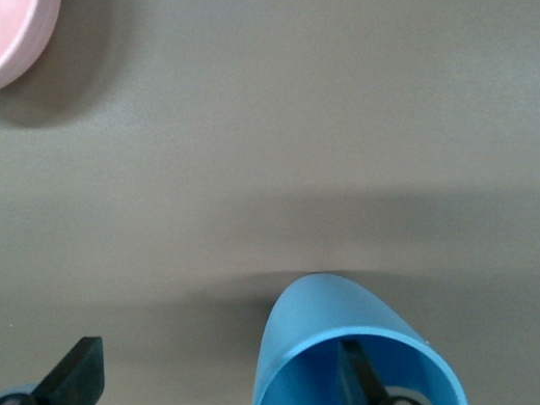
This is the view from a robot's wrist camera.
Query: Can you tell how far the spot at pixel column 108, row 280 is from the camera (inches)? A rough figure will do. Format: JSON
Result: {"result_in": 10}
Query: What's the camera's distance to the spot at pixel column 76, row 366 (inches)? A rough figure will do. Format: JSON
Result: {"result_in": 5}
Query: Looking at this photo, what's the depth of the spot at pixel column 539, row 165 (inches)? A rough figure will do. Format: JSON
Result: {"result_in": 10}
